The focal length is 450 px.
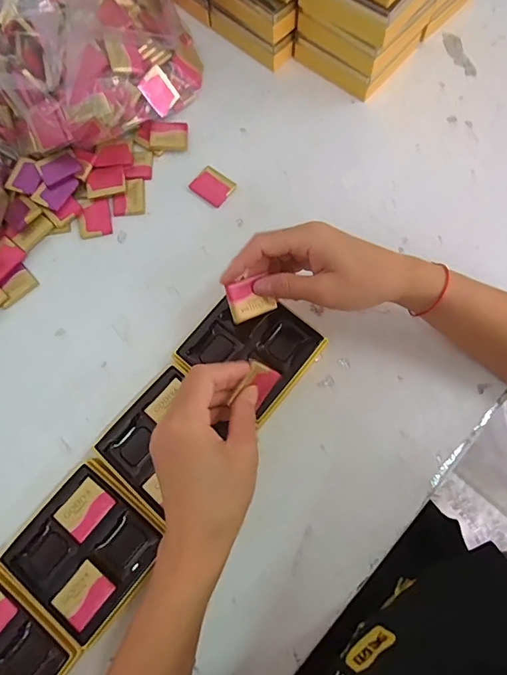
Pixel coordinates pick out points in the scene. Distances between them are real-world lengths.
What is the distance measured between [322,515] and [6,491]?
0.882 ft

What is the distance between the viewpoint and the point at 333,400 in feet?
1.32

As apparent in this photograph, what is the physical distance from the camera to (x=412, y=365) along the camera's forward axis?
1.333ft

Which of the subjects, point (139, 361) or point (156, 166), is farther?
point (156, 166)

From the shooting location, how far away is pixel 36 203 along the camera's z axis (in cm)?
45.5

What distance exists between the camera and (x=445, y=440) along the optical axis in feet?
1.27

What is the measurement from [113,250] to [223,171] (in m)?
0.14

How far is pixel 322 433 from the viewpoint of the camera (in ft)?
1.29

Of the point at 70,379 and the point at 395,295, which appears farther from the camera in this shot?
the point at 70,379

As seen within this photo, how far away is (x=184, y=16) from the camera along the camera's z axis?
1.770 ft

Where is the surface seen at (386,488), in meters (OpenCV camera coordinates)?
(0.111, 0.126, 0.379)

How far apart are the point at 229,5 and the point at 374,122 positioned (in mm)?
203

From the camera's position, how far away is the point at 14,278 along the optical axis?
0.44 meters

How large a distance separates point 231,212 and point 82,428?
250 mm

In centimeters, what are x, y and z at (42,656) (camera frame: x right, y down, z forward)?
(-15.5, 23.5, 33.4)

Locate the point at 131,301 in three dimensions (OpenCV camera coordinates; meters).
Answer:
(-0.118, -0.035, 0.439)

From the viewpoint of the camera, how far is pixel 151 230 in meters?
0.46

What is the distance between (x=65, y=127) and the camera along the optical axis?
440 mm

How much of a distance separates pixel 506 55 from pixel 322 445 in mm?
483

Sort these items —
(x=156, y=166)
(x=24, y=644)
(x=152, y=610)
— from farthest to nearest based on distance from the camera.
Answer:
(x=156, y=166), (x=24, y=644), (x=152, y=610)

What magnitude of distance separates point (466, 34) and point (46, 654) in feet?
2.39

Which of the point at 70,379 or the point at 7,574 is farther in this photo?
the point at 70,379

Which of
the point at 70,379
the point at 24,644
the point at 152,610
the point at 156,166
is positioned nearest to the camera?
the point at 152,610
